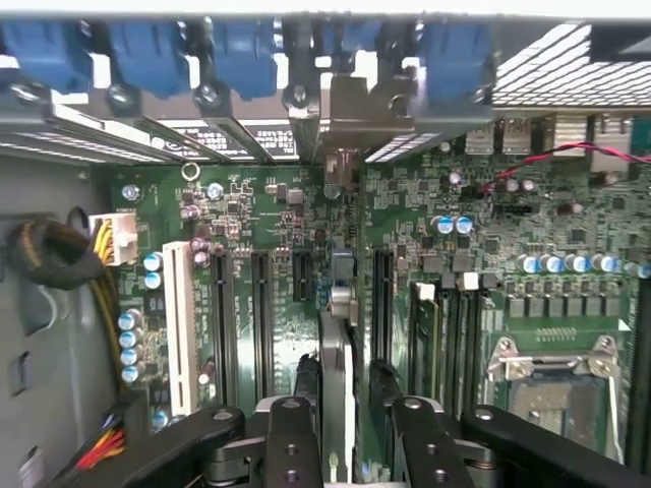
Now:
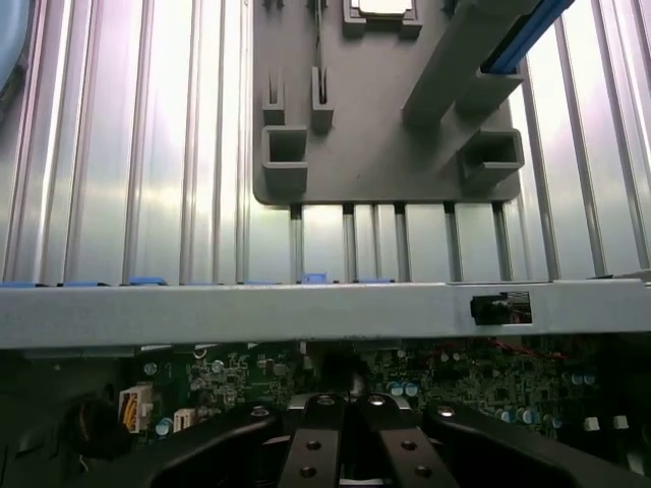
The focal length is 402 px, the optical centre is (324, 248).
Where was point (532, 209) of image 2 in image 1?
out of view
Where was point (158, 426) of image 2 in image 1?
[146, 260]
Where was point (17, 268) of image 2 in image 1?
out of view
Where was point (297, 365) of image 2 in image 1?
[317, 192]
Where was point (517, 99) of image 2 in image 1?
out of view
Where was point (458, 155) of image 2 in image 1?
out of view
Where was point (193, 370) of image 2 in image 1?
[185, 196]
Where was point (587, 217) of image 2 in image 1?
out of view
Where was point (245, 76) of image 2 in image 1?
out of view
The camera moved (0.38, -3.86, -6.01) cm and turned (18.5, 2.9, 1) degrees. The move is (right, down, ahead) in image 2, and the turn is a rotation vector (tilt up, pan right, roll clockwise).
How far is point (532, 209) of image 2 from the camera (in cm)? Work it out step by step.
In image 1: out of view, so can't triangulate
Estimated depth ≈ 32.0 cm
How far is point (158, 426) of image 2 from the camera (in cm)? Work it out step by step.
In image 1: (146, 260)
Lens distortion: small
Without the rotation = (146, 260) rotated by (-18.5, -2.9, -1) degrees = (109, 402)
Shift in x = 109 - 158 = -49 px
Pixels from centre = 109 - 324 = -215 px
Depth = (focal length * move right - pixels from centre * move ahead) / shift = (402 * 0.38 - (-215) * (-6.01)) / (-49) = (152.76 - 1292.15) / (-49) = -1139.39 / (-49) = 23.3 cm
